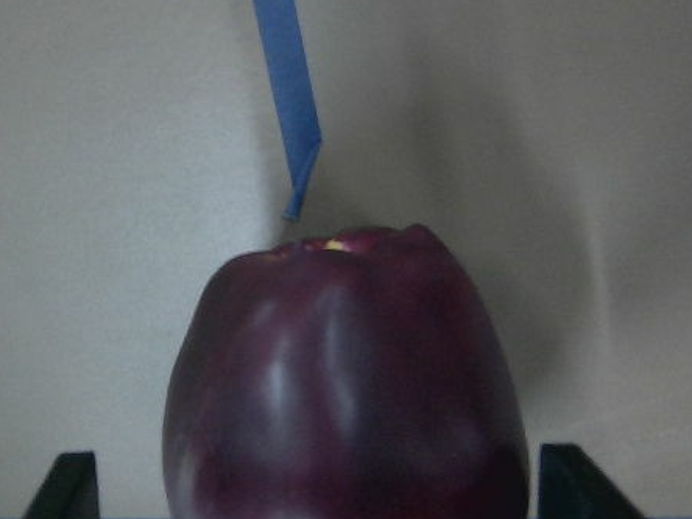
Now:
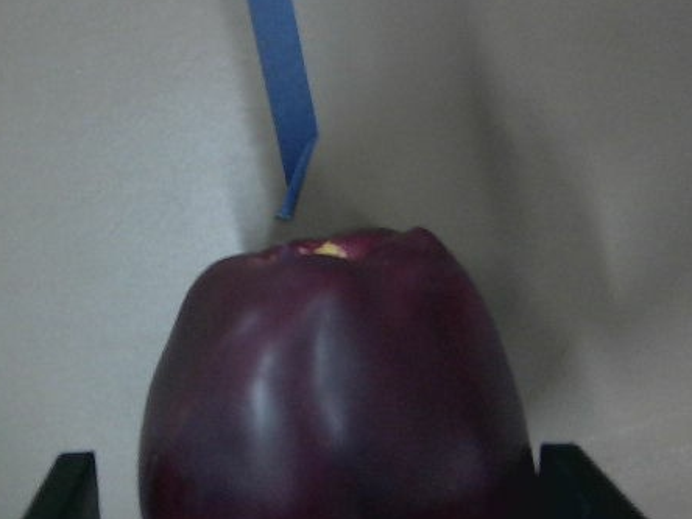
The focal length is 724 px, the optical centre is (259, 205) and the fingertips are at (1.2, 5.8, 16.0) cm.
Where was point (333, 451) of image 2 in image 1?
[346, 429]
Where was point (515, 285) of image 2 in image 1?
[506, 278]
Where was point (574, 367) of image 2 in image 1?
[562, 355]
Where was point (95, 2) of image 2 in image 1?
[114, 18]
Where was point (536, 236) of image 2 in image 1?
[526, 232]
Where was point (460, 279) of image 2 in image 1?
[457, 272]
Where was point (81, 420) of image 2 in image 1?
[99, 411]
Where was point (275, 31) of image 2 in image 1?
[282, 45]
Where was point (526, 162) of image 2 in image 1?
[515, 164]
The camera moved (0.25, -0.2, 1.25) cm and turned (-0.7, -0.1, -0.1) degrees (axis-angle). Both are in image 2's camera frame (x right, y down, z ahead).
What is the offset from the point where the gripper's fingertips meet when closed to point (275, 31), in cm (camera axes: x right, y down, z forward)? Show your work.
Match in image 1: (282, 45)
Lens distortion: small
Corrected for the turn = (282, 45) rotated by (0.7, 0.1, 0.1) degrees = (284, 36)
Parallax in x = 284 - 275 = 9 px, too small to triangulate
Depth by eye ≈ 16.0 cm
Right of the camera = (x - centre x) * depth / focal length = (275 - 259) * 16.0 / 724 = 0.4 cm
Down from the camera = (y - centre y) * depth / focal length = (31 - 205) * 16.0 / 724 = -3.8 cm
Offset = (right, down, depth) - fingertips = (0.4, -3.8, 16.0) - (1.2, 5.8, 16.0) = (-0.8, -9.6, 0.0) cm
Between the fingers? no
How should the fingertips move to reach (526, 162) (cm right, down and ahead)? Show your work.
Match in image 1: (515, 164)
Lens distortion: small
Corrected for the turn = (515, 164) rotated by (0.7, 0.1, 0.1) degrees = (517, 156)
Parallax in x = 517 - 526 = -9 px, too small to triangulate
Depth by eye ≈ 15.5 cm
Right of the camera = (x - centre x) * depth / focal length = (526 - 259) * 15.5 / 724 = 5.7 cm
Down from the camera = (y - centre y) * depth / focal length = (162 - 205) * 15.5 / 724 = -0.9 cm
Offset = (right, down, depth) - fingertips = (5.7, -0.9, 15.5) - (1.2, 5.8, 16.0) = (4.5, -6.7, -0.5) cm
Between the fingers? no
